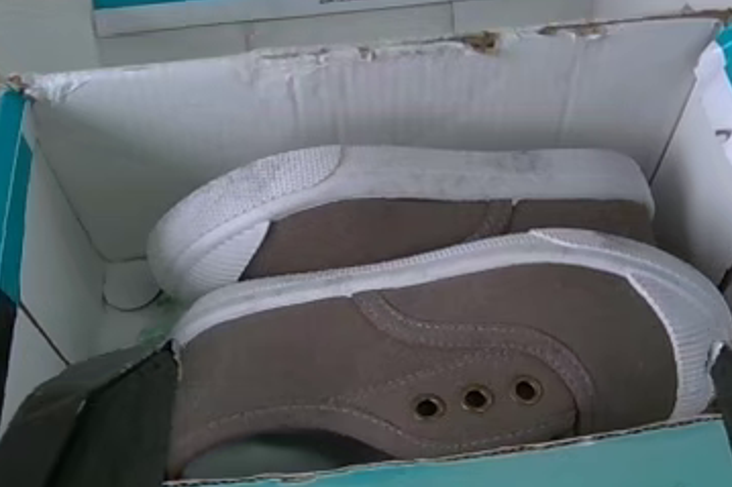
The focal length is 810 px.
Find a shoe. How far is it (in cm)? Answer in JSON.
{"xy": [329, 206], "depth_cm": 21.0}
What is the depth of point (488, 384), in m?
0.18
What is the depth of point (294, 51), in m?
0.21
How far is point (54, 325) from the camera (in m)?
0.21
